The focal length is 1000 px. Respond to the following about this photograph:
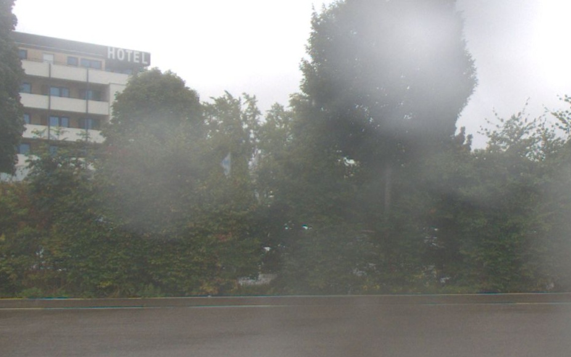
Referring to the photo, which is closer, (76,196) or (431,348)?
(431,348)

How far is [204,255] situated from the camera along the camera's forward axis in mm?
17563

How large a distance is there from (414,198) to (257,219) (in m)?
2.83

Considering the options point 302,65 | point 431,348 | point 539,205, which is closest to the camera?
point 431,348

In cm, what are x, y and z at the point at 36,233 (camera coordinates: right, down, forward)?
(-434, 92, 1790)

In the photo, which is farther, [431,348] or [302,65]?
[302,65]

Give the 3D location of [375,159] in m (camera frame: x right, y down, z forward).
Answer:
(1.64, -0.33, 17.99)

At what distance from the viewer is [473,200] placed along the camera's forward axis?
56.7 ft

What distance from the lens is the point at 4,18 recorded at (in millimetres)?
22084

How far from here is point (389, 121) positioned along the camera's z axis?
17281mm

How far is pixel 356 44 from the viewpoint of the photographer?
1736 cm

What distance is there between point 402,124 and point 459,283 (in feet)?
9.33

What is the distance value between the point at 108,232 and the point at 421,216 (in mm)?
5477

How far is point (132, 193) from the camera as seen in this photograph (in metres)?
17.7

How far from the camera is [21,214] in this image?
18.0 meters

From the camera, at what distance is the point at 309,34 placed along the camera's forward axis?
1754 cm

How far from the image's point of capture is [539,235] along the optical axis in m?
17.0

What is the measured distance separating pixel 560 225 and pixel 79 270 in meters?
8.41

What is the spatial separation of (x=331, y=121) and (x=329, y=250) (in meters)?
2.24

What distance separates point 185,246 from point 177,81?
1846 inches

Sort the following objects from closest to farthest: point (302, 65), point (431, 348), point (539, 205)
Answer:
point (431, 348) < point (539, 205) < point (302, 65)

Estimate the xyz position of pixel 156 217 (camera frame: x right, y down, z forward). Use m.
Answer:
(-2.23, 0.64, 17.65)

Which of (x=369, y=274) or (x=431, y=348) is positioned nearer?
(x=431, y=348)
